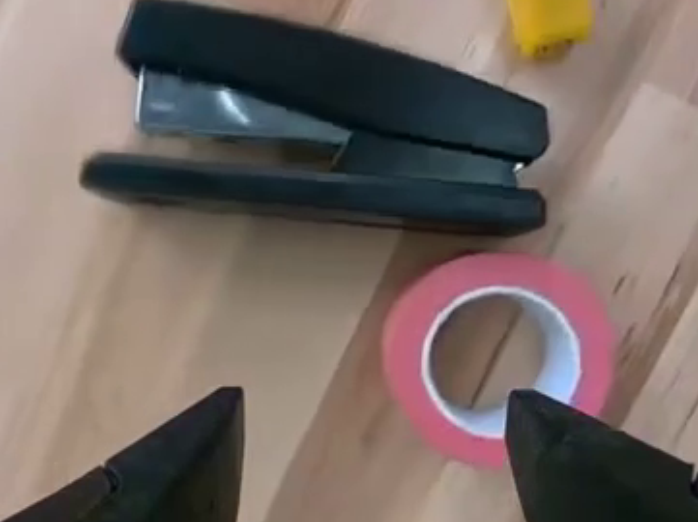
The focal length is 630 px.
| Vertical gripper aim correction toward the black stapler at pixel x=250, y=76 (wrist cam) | up |
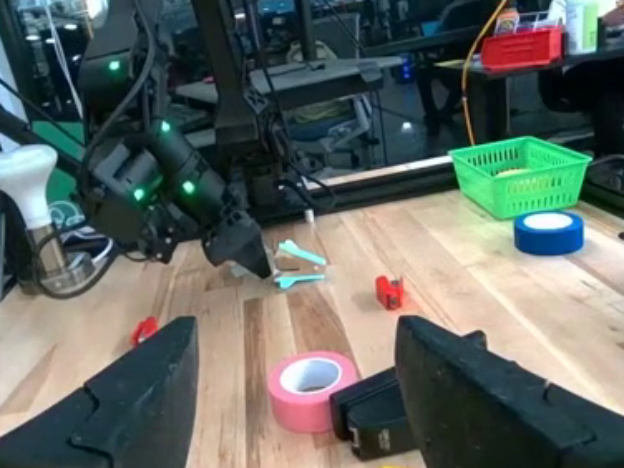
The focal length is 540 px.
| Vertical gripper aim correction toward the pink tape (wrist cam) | down |
